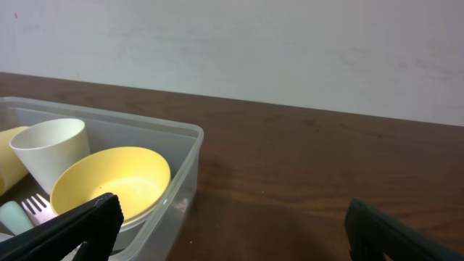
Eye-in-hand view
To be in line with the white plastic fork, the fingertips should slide 23.0 cm left.
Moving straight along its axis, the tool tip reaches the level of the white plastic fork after 14.1 cm.
